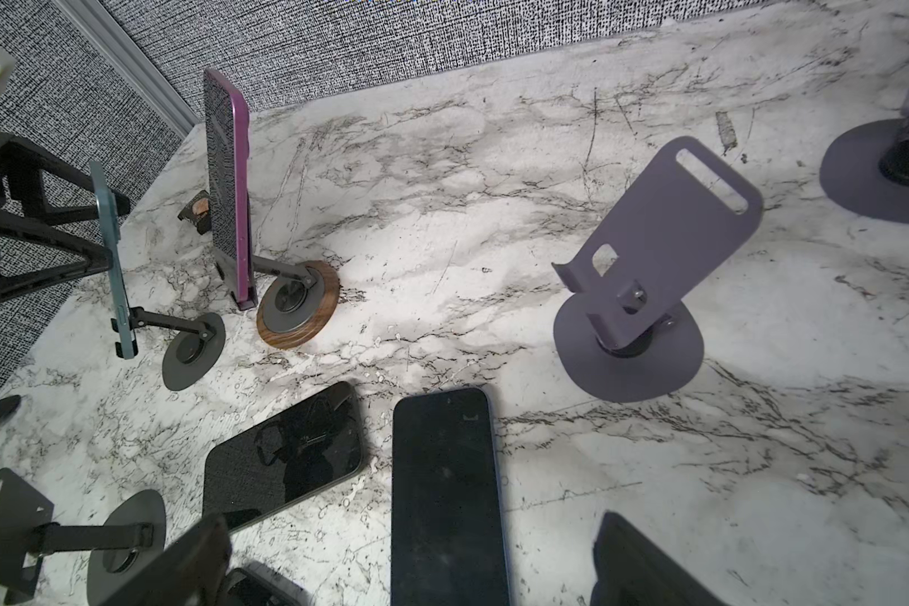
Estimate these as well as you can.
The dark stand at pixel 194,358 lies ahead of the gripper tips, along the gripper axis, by 28.8 cm.
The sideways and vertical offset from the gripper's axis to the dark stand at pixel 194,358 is 24.7 cm left and 12.6 cm down.
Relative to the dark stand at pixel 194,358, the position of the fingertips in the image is lower.
